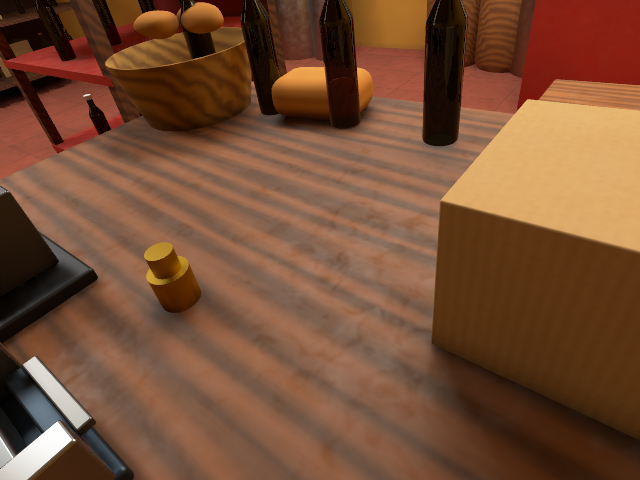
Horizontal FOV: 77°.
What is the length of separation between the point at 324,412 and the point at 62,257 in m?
0.462

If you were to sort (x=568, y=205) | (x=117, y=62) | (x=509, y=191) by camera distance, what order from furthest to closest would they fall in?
1. (x=117, y=62)
2. (x=509, y=191)
3. (x=568, y=205)

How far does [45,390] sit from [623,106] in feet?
6.127

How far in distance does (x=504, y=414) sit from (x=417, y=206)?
1.088 ft

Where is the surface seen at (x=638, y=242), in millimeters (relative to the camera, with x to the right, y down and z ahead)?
(197, 2, 249)

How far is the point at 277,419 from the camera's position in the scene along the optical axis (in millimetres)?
380

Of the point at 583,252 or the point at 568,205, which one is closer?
the point at 583,252

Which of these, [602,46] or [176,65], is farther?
[602,46]

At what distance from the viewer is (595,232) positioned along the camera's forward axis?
26.1cm

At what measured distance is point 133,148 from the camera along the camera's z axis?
94.5 cm

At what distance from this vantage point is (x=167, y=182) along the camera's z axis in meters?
0.787

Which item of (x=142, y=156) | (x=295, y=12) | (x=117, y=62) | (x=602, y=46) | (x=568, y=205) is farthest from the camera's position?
(x=295, y=12)

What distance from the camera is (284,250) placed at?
0.576 metres

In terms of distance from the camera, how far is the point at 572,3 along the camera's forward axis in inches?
83.71

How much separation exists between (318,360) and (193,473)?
15.2 cm

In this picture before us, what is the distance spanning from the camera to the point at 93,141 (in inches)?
39.95

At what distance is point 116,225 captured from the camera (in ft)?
2.258

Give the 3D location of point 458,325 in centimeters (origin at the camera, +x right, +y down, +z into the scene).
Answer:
(13.0, 8.0, 38.0)

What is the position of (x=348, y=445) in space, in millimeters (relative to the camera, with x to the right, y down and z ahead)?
(25, 180, 353)

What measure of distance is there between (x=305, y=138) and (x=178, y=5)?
2044 mm

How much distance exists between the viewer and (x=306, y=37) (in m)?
4.232

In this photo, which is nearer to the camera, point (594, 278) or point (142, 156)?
point (594, 278)

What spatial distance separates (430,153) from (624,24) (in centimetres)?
209.5
